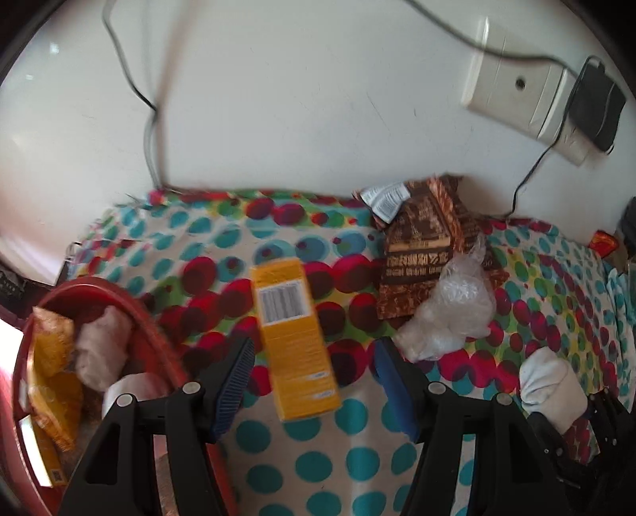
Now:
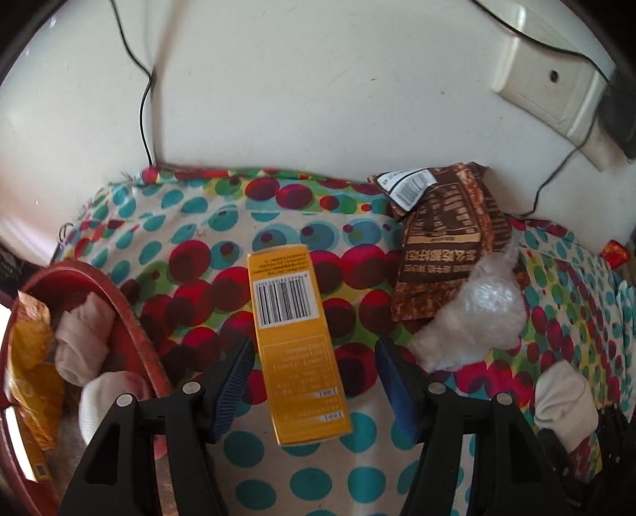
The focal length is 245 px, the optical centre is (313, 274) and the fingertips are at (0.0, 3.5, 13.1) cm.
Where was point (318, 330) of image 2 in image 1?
[310, 325]
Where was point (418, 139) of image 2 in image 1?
[396, 155]
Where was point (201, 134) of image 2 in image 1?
[202, 160]
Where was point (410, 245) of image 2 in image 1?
[391, 253]
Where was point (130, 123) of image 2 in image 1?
[135, 150]
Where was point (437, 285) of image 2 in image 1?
[415, 286]
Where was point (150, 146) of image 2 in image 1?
[155, 170]
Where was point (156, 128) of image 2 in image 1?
[160, 154]
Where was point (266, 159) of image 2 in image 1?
[262, 181]
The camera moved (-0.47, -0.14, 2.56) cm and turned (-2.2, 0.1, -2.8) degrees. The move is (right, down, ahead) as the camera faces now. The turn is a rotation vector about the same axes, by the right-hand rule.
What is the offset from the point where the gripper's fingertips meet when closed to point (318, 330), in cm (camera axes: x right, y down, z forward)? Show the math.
In image 1: (310, 325)
Lens distortion: small
Without the rotation = (310, 325) rotated by (2.2, -0.1, 2.8) degrees = (307, 315)
Parallax in y = 315 - 330 = -15 px
Pixels from centre = 315 - 274 = 41 px
Depth = (focal length × move down - pixels from centre × move ahead) / parallax = (245 × (-0.14) - 41 × 2.56) / (-15) = (-34.3 - 104.96) / (-15) = -139.26 / (-15) = 9.3 cm
Right of the camera = (x - centre x) × depth / focal length = (318 - 313) × 9.3 / 245 = 0.2 cm
Down from the camera = (y - centre y) × depth / focal length = (330 - 274) × 9.3 / 245 = 2.1 cm
Offset = (right, down, depth) - fingertips = (0.2, 2.1, 9.3) - (0.0, 3.5, 13.1) = (0.2, -1.4, -3.8) cm
Would closing now pinch that exact spot? no
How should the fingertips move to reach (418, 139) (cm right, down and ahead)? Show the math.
In image 1: (396, 155)
Lens distortion: too large to triangulate
Depth ≈ 15.6 cm
Right of the camera ≈ 8.1 cm
Down from the camera ≈ -10.5 cm
Offset = (right, down, depth) - fingertips = (8.1, -10.5, 15.6) - (0.0, 3.5, 13.1) = (8.1, -14.0, 2.5) cm
Would closing now pinch that exact spot? no
